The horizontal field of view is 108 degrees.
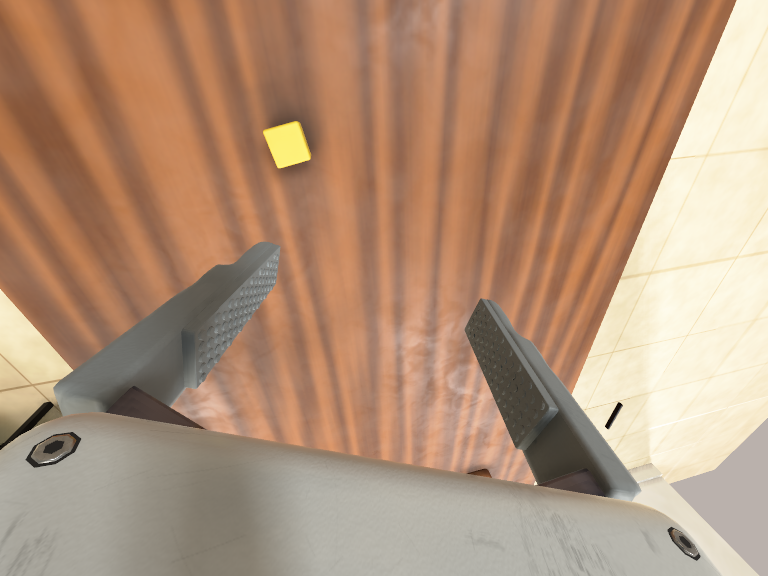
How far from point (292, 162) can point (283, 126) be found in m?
0.025

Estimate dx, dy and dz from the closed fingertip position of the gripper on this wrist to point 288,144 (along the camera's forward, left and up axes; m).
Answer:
(0.070, 0.072, 0.113)

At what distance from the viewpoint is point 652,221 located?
1.379 m

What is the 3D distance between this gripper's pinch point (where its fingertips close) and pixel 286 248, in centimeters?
17.4

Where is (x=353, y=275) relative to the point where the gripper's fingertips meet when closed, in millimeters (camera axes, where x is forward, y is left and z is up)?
(169, 32, 16)

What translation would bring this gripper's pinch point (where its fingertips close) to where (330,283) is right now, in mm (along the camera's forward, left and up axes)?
(168, 58, 7)

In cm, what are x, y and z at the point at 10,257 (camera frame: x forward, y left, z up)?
(24.0, 32.1, 2.6)

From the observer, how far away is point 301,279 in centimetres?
30.5

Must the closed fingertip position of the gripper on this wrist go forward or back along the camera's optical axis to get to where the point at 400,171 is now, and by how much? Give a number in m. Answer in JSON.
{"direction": "forward", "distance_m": 0.124}

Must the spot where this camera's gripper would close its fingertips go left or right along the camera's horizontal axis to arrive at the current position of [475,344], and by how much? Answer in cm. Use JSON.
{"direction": "right", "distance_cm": 4.9}

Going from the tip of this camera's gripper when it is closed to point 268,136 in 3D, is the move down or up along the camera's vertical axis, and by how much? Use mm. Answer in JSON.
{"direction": "up", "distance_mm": 117}

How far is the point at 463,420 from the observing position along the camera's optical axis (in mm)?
505

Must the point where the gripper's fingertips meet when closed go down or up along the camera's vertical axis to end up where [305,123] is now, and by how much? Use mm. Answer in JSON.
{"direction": "up", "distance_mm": 141}

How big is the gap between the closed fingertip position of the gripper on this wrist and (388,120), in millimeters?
181

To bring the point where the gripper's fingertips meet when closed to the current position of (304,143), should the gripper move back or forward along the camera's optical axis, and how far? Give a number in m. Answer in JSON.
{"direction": "forward", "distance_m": 0.072}

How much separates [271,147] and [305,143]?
26mm

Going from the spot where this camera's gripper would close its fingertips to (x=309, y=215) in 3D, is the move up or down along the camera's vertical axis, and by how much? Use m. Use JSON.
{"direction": "up", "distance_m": 0.073}

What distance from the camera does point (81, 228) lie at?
9.44 inches

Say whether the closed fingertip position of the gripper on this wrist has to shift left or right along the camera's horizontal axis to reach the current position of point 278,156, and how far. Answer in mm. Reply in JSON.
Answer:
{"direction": "left", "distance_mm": 81}
